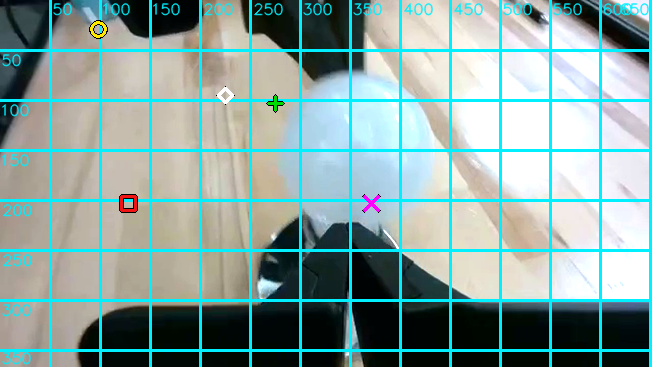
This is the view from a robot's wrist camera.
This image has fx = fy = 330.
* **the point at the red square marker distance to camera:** 0.256 m.
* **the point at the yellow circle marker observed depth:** 0.406 m.
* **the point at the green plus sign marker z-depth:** 0.336 m.
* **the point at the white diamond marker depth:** 0.341 m.
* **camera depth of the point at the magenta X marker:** 0.133 m.
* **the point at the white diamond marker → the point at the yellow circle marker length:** 0.215 m.
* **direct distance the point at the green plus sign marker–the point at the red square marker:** 0.162 m.
